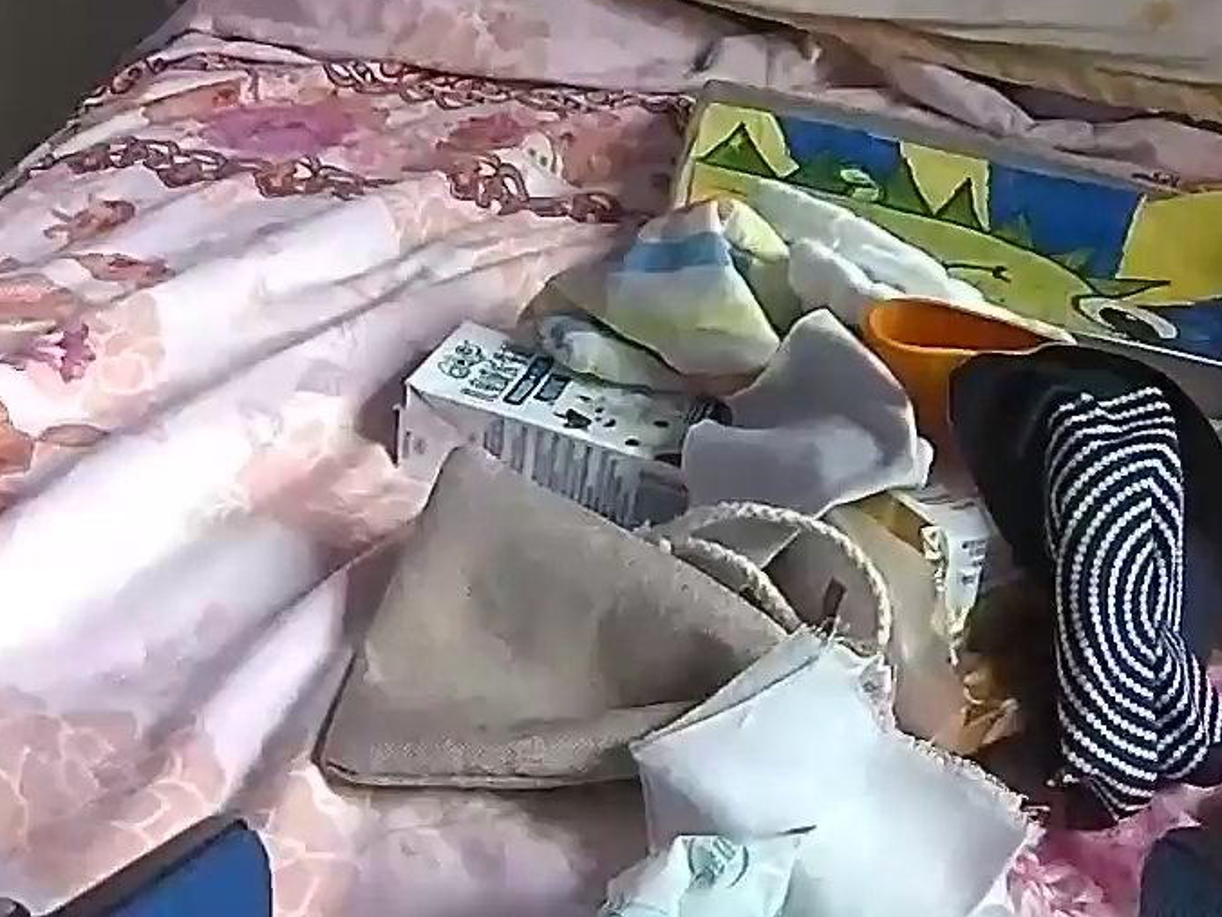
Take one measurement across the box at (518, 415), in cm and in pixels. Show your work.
Real span ~ 9.6 cm
Opposite edges: (407, 386), (677, 458)
Span in the image = sqrt((677 - 407)**2 + (458 - 386)**2) = 279 px
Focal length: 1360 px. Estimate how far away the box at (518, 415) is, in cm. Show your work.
Depth = focal length * real span / span in the image = 1360 * 9.6 / 279 = 46.8 cm
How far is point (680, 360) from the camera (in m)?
0.459
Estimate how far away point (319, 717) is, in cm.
34.6
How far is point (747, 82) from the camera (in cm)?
86.9
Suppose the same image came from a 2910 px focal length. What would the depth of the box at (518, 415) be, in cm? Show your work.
Depth = focal length * real span / span in the image = 2910 * 9.6 / 279 = 100.1 cm
